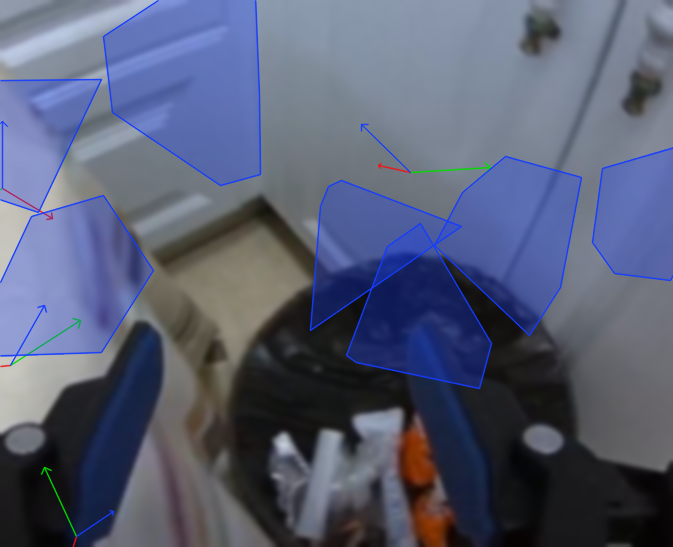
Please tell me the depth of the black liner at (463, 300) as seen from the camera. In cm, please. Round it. 47 centimetres
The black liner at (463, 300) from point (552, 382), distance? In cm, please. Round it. 11 centimetres
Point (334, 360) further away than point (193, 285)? No
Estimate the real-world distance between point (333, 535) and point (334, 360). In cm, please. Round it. 15 centimetres
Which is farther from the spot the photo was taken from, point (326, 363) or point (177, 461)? Point (326, 363)
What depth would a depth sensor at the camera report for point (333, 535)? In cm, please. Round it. 40 centimetres
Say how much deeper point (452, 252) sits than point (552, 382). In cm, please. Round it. 9 centimetres
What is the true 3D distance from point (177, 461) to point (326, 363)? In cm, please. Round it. 26 centimetres
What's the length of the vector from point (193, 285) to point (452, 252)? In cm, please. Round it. 46 centimetres
